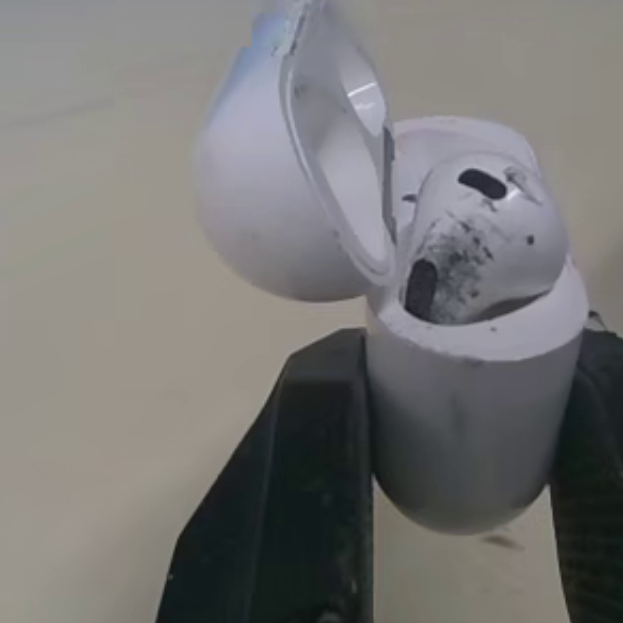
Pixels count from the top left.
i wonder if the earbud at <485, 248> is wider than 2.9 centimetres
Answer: No
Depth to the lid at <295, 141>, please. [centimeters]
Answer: 6.7 centimetres
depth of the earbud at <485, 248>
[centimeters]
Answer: 7.1 centimetres
